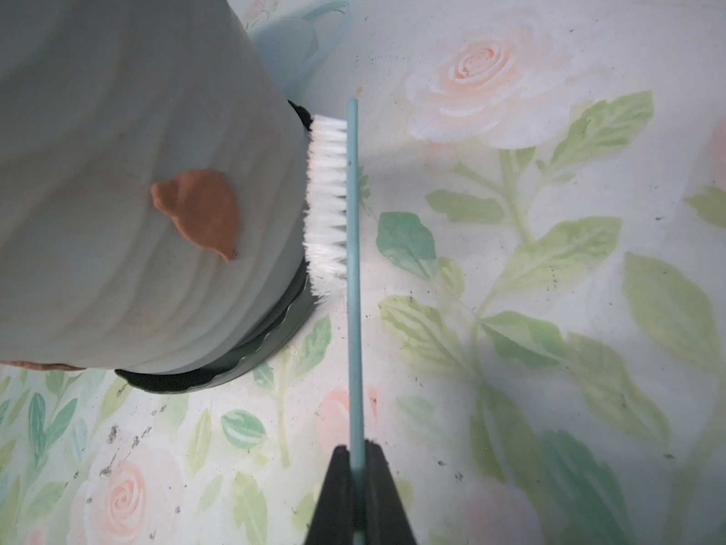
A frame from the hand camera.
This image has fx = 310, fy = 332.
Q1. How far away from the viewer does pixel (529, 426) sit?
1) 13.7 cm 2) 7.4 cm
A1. 1

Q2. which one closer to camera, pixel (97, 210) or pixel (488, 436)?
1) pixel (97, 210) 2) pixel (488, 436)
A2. 1

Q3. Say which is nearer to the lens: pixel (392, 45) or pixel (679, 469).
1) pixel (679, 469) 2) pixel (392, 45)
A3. 1

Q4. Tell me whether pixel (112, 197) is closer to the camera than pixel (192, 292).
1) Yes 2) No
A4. 1

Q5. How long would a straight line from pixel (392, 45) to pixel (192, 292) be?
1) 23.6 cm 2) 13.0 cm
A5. 1

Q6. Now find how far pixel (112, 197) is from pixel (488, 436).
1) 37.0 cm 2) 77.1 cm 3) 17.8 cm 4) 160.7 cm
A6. 3

